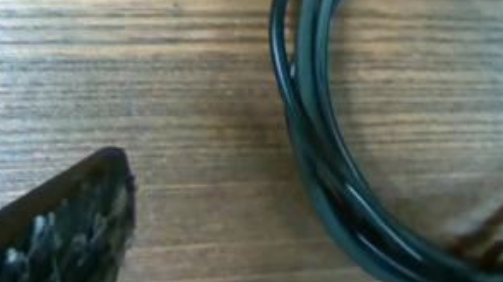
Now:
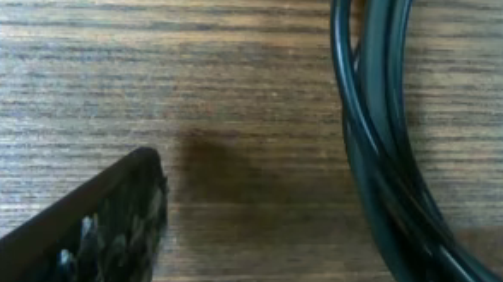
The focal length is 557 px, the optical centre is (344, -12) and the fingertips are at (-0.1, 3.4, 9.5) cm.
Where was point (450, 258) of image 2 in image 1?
[375, 218]
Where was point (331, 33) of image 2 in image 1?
[270, 41]
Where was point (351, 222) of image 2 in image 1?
[297, 196]
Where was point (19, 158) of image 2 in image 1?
[23, 152]
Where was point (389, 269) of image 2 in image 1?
[327, 230]
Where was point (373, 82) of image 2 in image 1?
[305, 81]
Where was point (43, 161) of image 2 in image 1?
[42, 154]
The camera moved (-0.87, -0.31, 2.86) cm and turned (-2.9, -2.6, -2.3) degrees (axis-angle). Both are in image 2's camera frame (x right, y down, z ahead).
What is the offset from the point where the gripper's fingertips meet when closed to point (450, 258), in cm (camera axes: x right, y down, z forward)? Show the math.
Match in image 1: (375, 218)
Lens distortion: small
Corrected for the turn = (375, 218) rotated by (2.9, 2.6, 2.3) degrees = (391, 188)
Parallax in y = 188 - 258 = -70 px
Pixels from centre = 188 - (-12) = 200 px
Depth = (focal length · move down - pixels from centre · move ahead) / parallax = (557 · (-0.31) - 200 · 2.86) / (-70) = (-172.67 - 572) / (-70) = -744.67 / (-70) = 10.6 cm
Right of the camera = (x - centre x) · depth / focal length = (450 - 344) · 10.6 / 557 = 2.0 cm
Down from the camera = (y - centre y) · depth / focal length = (258 - (-12)) · 10.6 / 557 = 5.1 cm
From the fingertips = (right, down, depth) - fingertips = (2.0, 5.1, 10.6) - (-0.1, 3.4, 9.5) = (2.1, 1.7, 1.1) cm
Would the fingertips close on that exact spot? no
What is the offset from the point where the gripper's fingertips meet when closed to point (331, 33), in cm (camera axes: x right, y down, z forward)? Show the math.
Match in image 1: (270, 41)
Lens distortion: small
Corrected for the turn = (270, 41) rotated by (2.9, 2.6, 2.3) degrees = (294, 10)
Parallax in x = 294 - 331 = -37 px
Pixels from centre = 294 - 344 = -50 px
Depth = (focal length · move right - pixels from centre · move ahead) / parallax = (557 · (-0.87) - (-50) · 2.86) / (-37) = (-484.59 - (-143)) / (-37) = -341.59 / (-37) = 9.2 cm
Right of the camera = (x - centre x) · depth / focal length = (331 - 344) · 9.2 / 557 = -0.2 cm
Down from the camera = (y - centre y) · depth / focal length = (33 - (-12)) · 9.2 / 557 = 0.7 cm
From the fingertips = (right, down, depth) - fingertips = (-0.2, 0.7, 9.2) - (-0.1, 3.4, 9.5) = (-0.1, -2.7, -0.3) cm
Would the fingertips close on that exact spot? no
